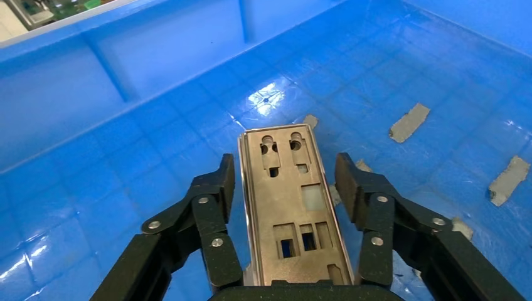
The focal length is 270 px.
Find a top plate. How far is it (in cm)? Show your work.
Position in the image: (281, 200)
Edges: (245, 210), (332, 203)
Span in pixels = sqrt((332 - 245)**2 + (210 - 203)**2) = 87 px
Physical span ~ 5.0 cm
Depth = focal length * physical span / span in pixels = 270 * 5.0 / 87 = 15.5 cm
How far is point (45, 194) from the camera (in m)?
0.204
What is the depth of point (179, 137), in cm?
23.1
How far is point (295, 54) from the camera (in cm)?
29.1
